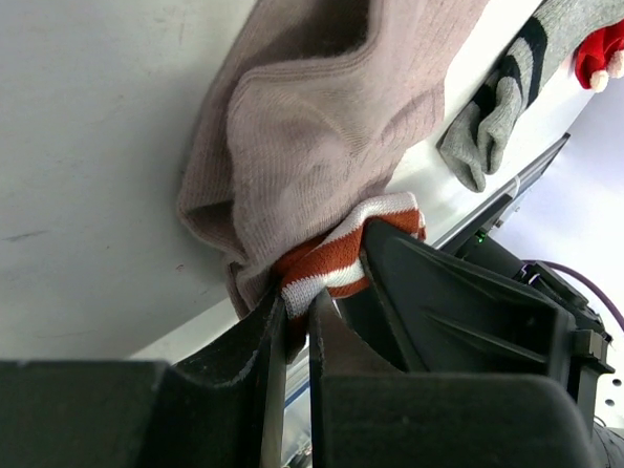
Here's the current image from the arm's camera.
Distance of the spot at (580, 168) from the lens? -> 59.5 cm
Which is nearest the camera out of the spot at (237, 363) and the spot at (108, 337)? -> the spot at (237, 363)
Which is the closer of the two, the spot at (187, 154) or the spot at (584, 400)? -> the spot at (187, 154)
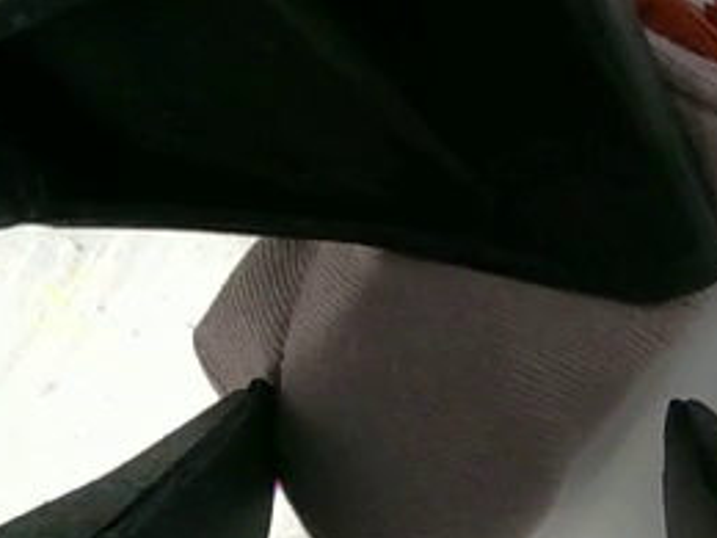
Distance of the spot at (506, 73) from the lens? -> 10.2 cm
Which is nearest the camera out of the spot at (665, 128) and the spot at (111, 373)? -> the spot at (665, 128)
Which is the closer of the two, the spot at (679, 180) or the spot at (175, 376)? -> the spot at (679, 180)
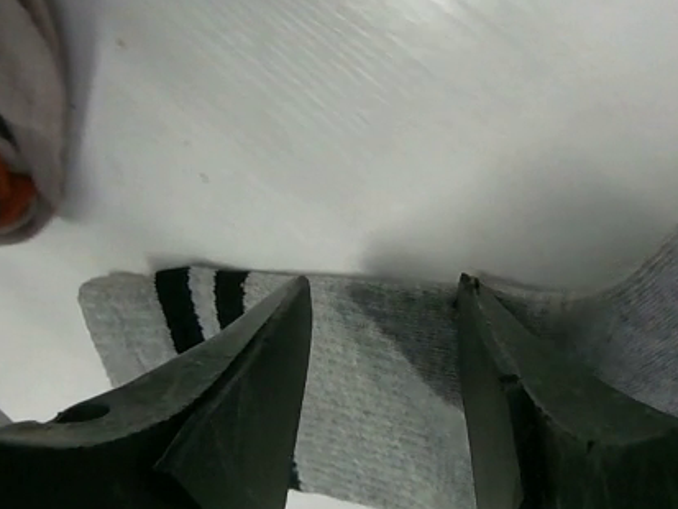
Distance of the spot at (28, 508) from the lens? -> 5.1 cm
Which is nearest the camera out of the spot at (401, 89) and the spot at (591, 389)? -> the spot at (591, 389)
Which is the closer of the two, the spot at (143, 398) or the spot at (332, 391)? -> the spot at (143, 398)
